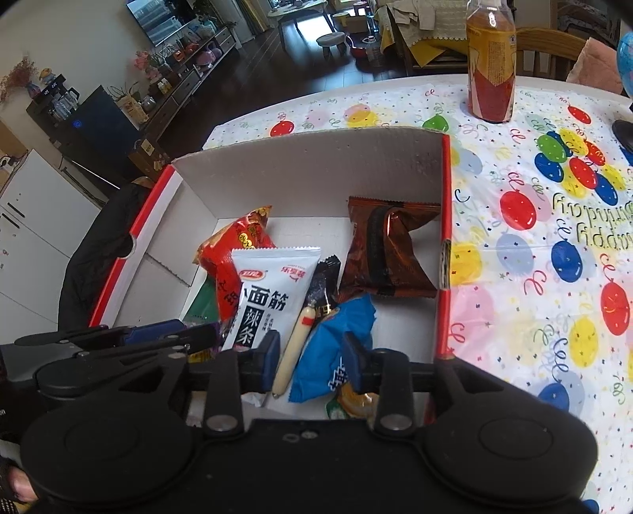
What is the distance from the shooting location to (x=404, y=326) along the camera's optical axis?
0.233 metres

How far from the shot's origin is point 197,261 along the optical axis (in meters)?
0.283

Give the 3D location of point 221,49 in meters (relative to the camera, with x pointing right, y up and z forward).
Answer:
(-1.128, 2.775, 2.832)

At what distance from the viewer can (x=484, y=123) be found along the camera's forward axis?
0.308m

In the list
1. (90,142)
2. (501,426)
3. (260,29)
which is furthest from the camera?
(260,29)

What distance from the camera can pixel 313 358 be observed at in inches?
7.42

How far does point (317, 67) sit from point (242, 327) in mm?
2638

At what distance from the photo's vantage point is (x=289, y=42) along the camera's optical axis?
2760mm

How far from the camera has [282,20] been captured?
7.466 feet

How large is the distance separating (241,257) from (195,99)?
3.202 m

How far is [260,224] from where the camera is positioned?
269 mm

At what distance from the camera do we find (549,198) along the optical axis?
233 mm

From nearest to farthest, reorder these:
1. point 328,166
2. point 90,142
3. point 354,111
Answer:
point 328,166
point 354,111
point 90,142

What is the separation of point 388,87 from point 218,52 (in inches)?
141.40

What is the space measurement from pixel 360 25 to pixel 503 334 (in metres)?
2.895

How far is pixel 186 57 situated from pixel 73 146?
5.724 feet

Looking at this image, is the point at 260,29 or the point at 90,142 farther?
the point at 260,29

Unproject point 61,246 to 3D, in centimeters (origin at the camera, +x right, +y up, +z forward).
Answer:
(-148.8, 13.9, 128.7)

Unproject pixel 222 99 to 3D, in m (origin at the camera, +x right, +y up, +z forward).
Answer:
(-0.828, 1.601, 2.365)

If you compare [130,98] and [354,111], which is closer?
[354,111]

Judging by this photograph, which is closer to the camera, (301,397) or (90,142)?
(301,397)

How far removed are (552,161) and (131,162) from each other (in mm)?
2348

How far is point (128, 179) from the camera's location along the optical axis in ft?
5.924
